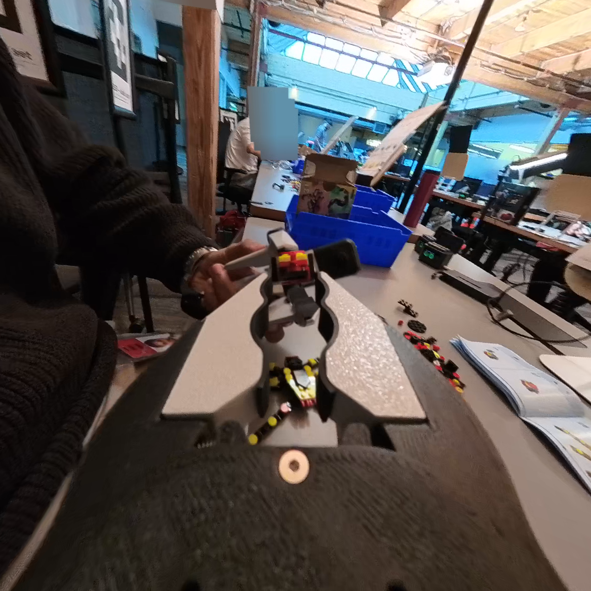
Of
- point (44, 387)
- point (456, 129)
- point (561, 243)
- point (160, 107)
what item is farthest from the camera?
point (456, 129)

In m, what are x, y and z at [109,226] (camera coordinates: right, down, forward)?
(-0.232, -0.085, 0.308)

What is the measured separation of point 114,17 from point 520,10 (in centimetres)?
612.4

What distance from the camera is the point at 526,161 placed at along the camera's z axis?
5.718ft

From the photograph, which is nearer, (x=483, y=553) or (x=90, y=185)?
(x=483, y=553)

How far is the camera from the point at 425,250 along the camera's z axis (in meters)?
0.731

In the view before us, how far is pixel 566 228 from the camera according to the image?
1.615 metres

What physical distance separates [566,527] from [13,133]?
0.561 metres

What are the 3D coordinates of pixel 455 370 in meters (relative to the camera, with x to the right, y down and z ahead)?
(0.221, 0.103, 0.342)

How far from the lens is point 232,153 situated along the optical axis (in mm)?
2196

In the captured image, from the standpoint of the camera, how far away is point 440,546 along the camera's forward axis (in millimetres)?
40

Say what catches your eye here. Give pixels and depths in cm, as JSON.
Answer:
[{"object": "blue bin", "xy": [345, 230], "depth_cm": 57.6}, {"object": "table", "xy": [400, 287], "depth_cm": 55.7}, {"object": "open instruction booklet", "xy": [511, 377], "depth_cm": 33.6}, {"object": "cardboard box", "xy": [329, 188], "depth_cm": 61.3}]

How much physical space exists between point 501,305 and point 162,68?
4.150ft

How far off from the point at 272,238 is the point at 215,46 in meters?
1.941

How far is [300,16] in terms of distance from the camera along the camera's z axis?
175.47 inches

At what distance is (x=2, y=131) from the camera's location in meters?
0.193

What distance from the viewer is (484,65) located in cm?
469.9

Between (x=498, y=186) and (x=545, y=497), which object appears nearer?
(x=545, y=497)
